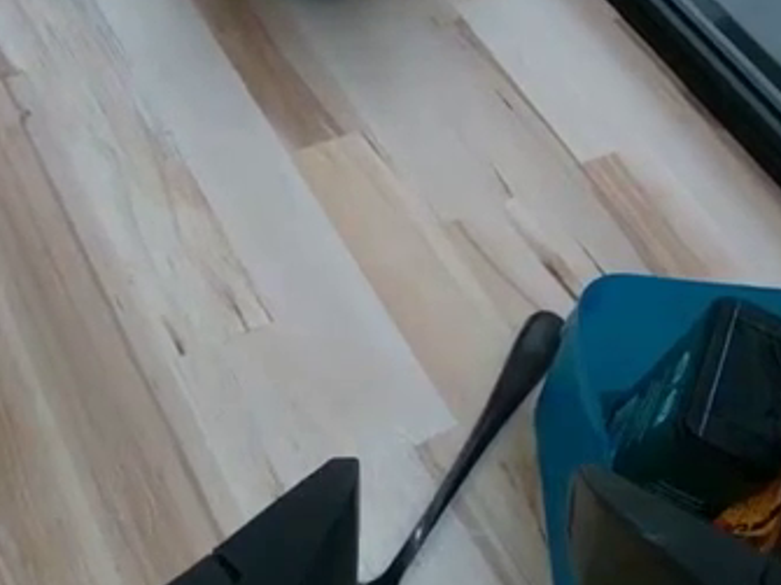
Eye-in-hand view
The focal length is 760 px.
**Question:** Suppose someone pokes the blue tray @ [637, 313] so it slides left in the picture; does it go toward the centre or away from the centre of the frame?
**Answer:** toward the centre

**Question:** Panning which way, right or left, would be a mistake if you want the blue tray @ [637, 313] centred in the shot?
**Answer:** left

